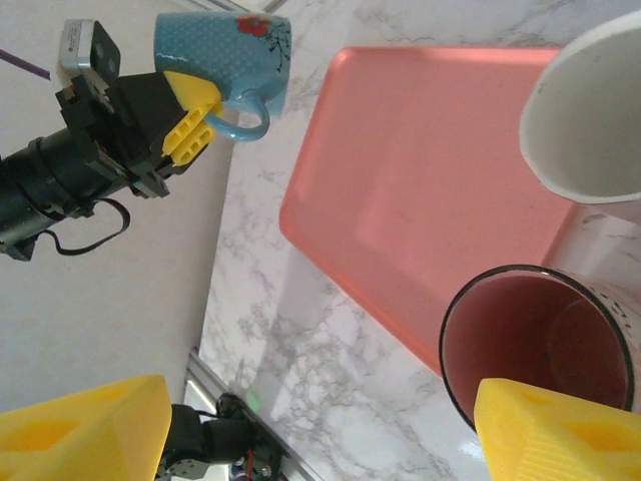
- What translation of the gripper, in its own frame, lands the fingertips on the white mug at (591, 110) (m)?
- right 0.141 metres, up 0.050 metres and forward 0.148 metres
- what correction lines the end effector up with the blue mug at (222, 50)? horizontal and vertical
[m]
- left 0.077 metres and up 0.081 metres
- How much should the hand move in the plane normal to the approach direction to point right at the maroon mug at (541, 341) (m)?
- right 0.147 metres and down 0.098 metres
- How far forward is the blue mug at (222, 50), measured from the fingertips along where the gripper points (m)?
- 0.259 metres
